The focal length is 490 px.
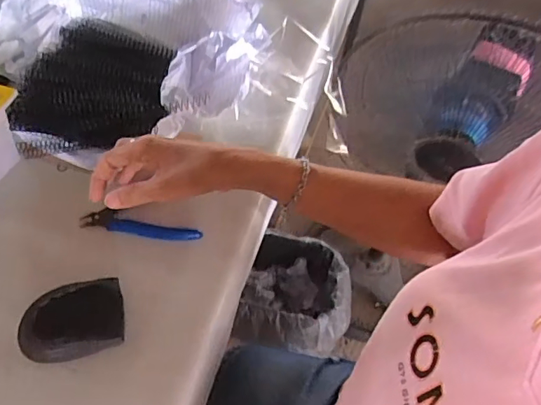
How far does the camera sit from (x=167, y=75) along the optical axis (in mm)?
538

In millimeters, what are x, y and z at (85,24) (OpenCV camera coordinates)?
(-235, -227, 597)

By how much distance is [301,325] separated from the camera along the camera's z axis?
0.932m

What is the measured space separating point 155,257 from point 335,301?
582 mm

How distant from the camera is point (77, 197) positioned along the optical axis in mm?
500

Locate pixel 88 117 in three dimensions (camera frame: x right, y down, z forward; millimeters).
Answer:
(-192, -89, 497)

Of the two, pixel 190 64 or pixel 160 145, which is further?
pixel 190 64

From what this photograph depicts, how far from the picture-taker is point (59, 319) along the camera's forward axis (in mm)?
394

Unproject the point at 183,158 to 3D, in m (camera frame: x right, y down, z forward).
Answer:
(-0.075, -0.038, 0.413)

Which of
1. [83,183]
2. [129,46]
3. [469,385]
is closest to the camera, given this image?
[469,385]

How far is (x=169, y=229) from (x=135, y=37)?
0.276 metres

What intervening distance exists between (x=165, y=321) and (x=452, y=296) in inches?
9.45

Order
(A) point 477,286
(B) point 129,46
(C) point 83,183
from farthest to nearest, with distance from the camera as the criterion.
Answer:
(B) point 129,46, (C) point 83,183, (A) point 477,286

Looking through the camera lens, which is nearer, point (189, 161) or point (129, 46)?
point (189, 161)

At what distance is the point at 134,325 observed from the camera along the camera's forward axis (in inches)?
16.80

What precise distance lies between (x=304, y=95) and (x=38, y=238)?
337mm

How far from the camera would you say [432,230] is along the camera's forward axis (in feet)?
1.494

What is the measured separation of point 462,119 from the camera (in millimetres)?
757

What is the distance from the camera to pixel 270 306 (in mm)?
1014

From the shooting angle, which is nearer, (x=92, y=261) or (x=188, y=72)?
(x=92, y=261)

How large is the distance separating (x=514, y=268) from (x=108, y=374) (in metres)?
0.307

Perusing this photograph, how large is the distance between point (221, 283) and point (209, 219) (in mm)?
68

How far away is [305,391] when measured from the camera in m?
0.570
